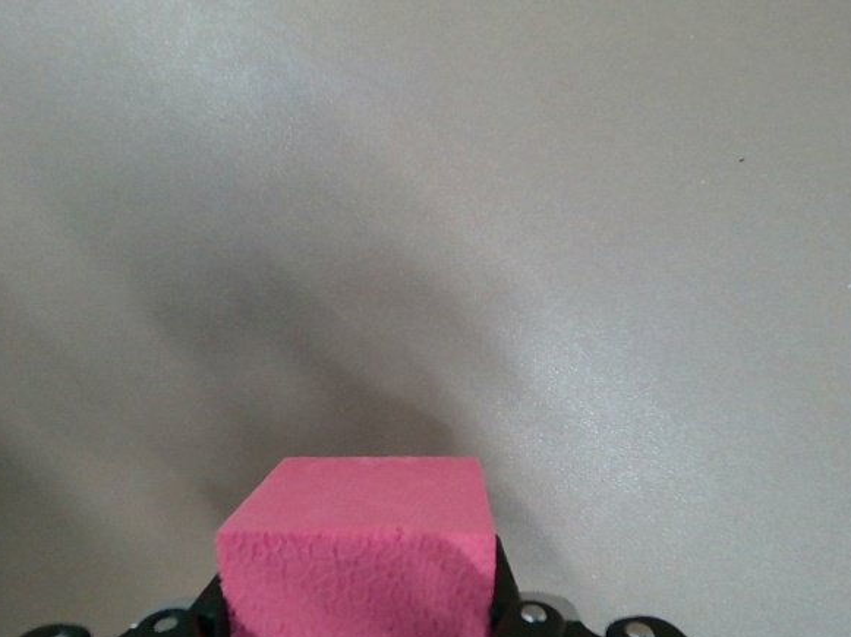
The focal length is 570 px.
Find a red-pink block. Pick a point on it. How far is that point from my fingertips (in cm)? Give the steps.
Where the fingertips would meet: at (370, 560), depth ≈ 16.4 cm
Red-pink block: at (356, 563), depth ≈ 11.5 cm
Ahead = object depth − fingertip depth = 11.5 − 16.4 = -4.9 cm
Right of the fingertips ≈ 0.0 cm
Down from the fingertips ≈ -1.7 cm
Straight-line distance = √(ahead² + right² + down²) = √((-4.9)² + 0.0² + (-1.7)²) = 5.2 cm
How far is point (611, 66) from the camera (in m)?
0.196
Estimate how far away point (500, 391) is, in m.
0.202
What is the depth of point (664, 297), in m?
0.197
